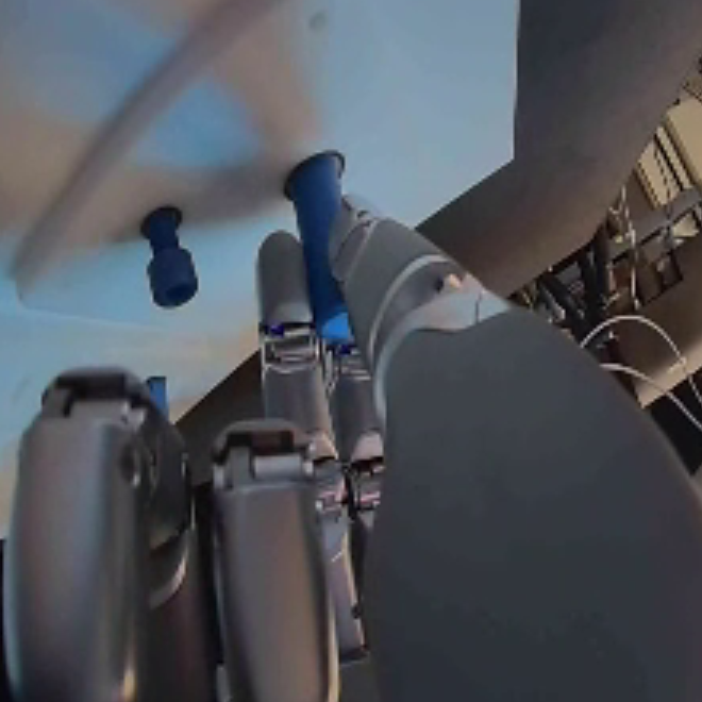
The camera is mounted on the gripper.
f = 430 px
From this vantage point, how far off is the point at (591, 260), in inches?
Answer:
Maybe 26.7 in.
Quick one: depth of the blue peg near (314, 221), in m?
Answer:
Close to 0.138 m.
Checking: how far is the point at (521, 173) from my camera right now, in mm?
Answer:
The depth is 252 mm.
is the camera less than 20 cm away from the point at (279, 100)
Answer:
Yes
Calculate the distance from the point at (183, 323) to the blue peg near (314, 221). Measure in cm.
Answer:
roughly 7.4 cm
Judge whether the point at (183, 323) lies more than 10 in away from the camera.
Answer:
No
